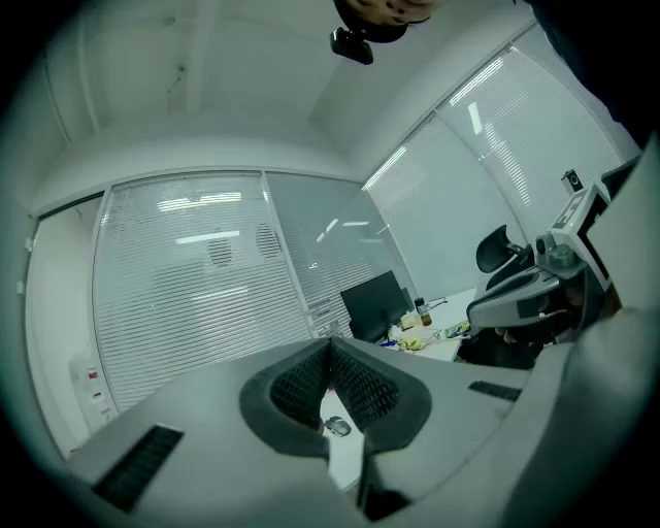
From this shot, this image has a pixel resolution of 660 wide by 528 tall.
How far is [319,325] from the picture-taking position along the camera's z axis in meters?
1.008

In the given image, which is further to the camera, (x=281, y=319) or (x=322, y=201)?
(x=322, y=201)

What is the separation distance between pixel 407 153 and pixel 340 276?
169.2cm

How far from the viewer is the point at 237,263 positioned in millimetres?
903

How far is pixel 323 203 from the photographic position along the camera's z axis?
150.6cm

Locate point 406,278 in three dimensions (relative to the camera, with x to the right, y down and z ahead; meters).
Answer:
(0.904, 0.196, 1.732)

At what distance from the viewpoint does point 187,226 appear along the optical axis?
2.623ft

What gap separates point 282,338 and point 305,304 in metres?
0.262

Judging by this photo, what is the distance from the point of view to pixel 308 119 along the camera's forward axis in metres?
2.206

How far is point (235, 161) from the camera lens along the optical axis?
3.764 ft

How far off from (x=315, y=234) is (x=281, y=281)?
0.505m

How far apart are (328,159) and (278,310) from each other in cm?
201.2

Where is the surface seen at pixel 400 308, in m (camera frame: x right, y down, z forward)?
(0.602, 0.399, 1.243)

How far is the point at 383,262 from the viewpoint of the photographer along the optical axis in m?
1.617

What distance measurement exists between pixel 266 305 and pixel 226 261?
377 mm

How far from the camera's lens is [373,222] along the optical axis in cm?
183.4

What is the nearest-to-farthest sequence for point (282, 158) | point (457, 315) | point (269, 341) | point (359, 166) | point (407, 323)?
point (269, 341) < point (457, 315) < point (407, 323) < point (282, 158) < point (359, 166)

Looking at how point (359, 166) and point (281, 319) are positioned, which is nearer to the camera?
point (281, 319)

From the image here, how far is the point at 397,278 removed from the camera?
64.45 inches

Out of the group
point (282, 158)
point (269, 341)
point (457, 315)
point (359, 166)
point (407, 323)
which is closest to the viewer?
point (269, 341)

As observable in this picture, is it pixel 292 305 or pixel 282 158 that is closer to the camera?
pixel 292 305

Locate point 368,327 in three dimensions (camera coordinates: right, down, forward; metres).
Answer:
(0.257, 0.438, 0.987)

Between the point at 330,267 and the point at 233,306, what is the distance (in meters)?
0.751
